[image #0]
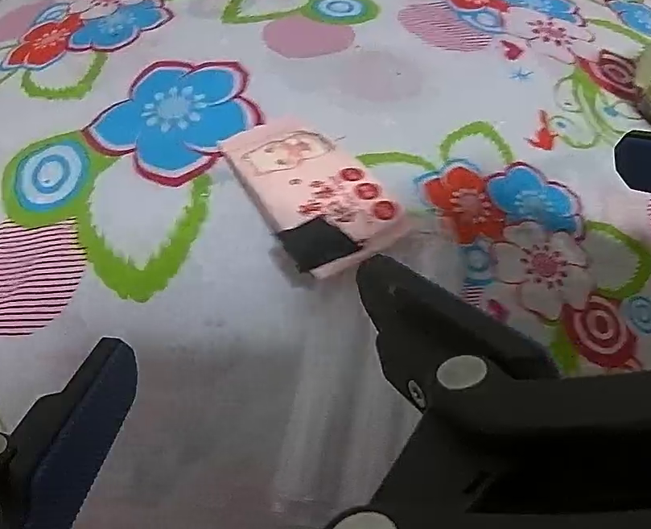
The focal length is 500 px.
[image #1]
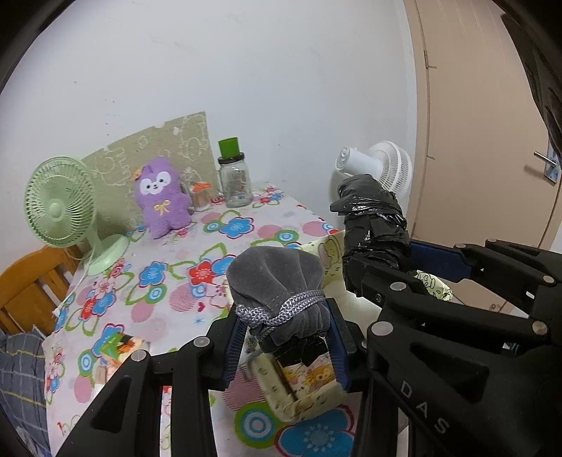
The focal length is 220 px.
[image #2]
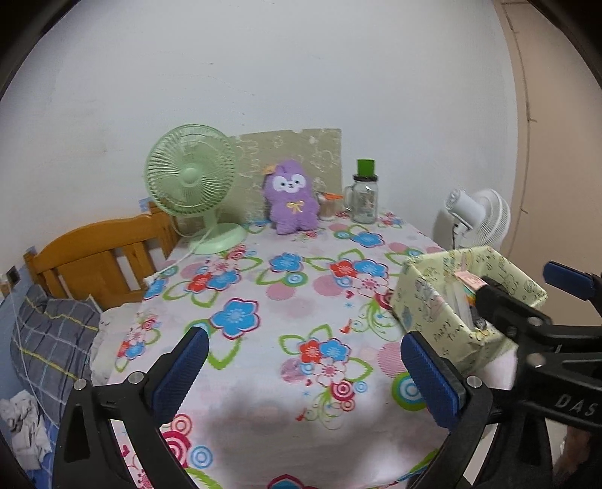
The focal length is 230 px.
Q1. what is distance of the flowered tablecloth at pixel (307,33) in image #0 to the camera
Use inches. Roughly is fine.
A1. 10 in

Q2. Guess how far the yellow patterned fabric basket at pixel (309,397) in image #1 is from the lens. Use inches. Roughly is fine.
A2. 5 in

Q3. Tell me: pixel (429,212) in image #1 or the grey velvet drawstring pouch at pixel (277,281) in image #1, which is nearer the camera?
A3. the grey velvet drawstring pouch at pixel (277,281) in image #1

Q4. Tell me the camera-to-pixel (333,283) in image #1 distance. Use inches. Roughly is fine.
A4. 11 in

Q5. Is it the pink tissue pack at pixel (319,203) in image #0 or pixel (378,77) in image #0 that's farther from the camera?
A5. pixel (378,77) in image #0

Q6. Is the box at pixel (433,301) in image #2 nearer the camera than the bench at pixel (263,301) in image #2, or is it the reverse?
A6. the box

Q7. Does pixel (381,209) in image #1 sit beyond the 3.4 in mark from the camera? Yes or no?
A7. yes

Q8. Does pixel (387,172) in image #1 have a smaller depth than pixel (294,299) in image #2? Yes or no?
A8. no

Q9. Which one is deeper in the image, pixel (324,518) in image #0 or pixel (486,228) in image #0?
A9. pixel (486,228) in image #0

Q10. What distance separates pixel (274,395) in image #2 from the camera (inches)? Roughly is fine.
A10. 9 in

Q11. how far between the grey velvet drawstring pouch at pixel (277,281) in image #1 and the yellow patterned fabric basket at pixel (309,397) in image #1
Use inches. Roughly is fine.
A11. 4 in

